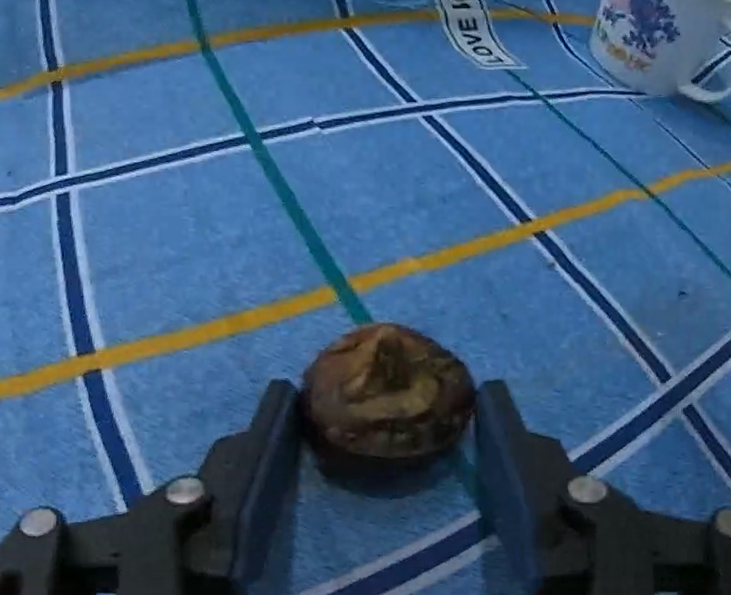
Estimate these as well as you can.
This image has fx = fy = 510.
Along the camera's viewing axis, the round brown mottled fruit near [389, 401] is 4.3 inches out.
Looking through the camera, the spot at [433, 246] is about 6.5 inches away.
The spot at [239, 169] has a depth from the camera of 6.9 inches.
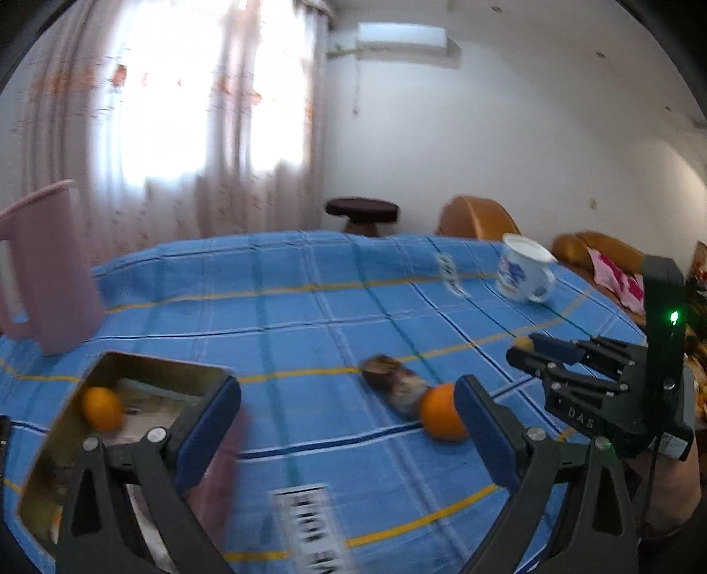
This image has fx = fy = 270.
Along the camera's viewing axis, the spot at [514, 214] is 83.5 inches out.
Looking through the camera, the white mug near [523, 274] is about 14.9 inches away.
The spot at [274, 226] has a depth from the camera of 73.4 inches.
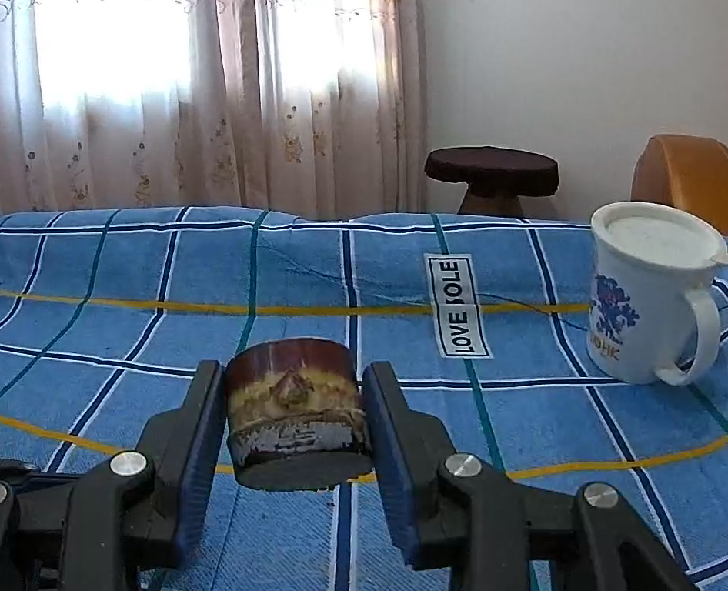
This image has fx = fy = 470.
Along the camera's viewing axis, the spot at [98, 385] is 10.6 inches out.
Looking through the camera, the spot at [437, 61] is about 90.3 inches away.
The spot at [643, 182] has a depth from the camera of 55.1 inches.
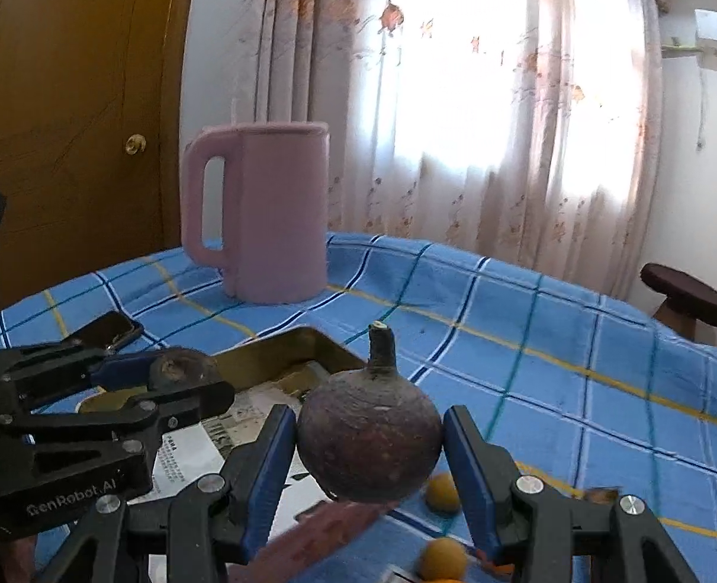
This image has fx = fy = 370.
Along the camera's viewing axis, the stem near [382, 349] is 4.6 inches out.
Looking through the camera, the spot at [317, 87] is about 36.3 inches away.
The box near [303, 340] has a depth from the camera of 11.7 inches.
